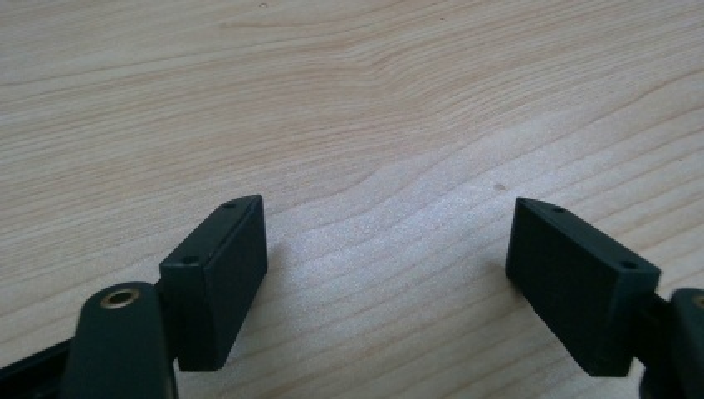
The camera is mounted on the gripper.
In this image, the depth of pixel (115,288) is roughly 6.1 cm.
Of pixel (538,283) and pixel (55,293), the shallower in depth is pixel (538,283).
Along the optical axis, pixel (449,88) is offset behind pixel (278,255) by 3.0 cm.
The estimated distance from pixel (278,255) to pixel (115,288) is 5.4 cm.
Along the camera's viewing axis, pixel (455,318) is 10.4 cm out.
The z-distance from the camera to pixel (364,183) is 12.3 cm.
